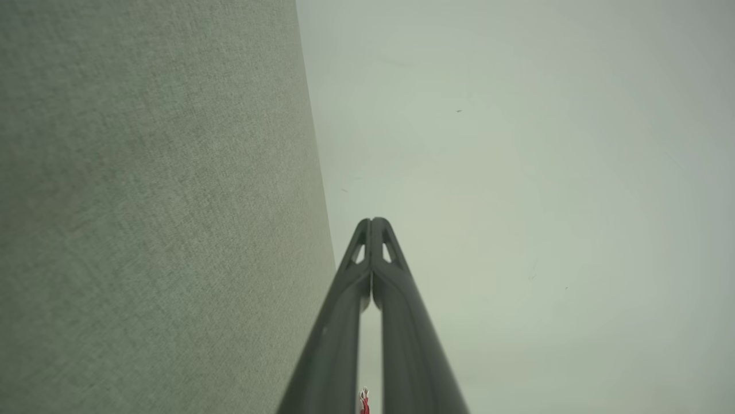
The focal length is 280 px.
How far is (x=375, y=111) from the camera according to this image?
0.467 metres

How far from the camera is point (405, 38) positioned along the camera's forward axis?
42.3cm

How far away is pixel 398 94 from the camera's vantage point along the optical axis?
456mm

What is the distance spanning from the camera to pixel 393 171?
1.674ft

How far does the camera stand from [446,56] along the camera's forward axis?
1.410 ft

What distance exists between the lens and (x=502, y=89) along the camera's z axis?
45.1cm
